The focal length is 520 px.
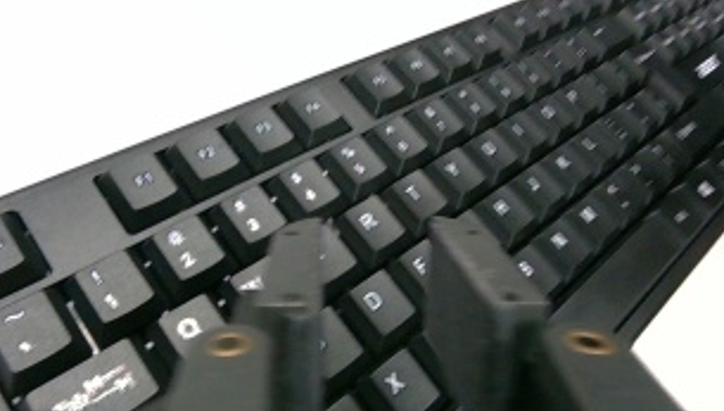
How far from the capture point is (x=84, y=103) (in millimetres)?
162

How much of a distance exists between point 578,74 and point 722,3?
15.4 centimetres

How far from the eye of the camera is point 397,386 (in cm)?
12.3

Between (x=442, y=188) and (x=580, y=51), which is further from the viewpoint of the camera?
(x=580, y=51)

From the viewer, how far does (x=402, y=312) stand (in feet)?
0.436

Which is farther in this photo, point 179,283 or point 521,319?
point 179,283

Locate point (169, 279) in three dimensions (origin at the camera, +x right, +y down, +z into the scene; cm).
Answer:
(-4.6, 1.7, 11.9)

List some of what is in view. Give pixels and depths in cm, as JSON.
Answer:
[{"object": "letter keys", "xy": [497, 143], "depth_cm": 17.9}]

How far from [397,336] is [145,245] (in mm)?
67

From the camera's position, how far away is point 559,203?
0.176m

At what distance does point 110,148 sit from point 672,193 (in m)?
0.199

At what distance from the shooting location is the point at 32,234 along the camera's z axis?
0.116 m

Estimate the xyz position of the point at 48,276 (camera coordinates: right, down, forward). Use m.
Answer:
(-0.071, 0.016, 0.112)

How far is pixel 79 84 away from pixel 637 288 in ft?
0.631

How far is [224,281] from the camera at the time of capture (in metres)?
0.126

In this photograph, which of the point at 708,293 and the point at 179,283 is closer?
the point at 179,283

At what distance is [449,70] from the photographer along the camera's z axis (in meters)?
0.193

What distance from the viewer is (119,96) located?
6.61 inches
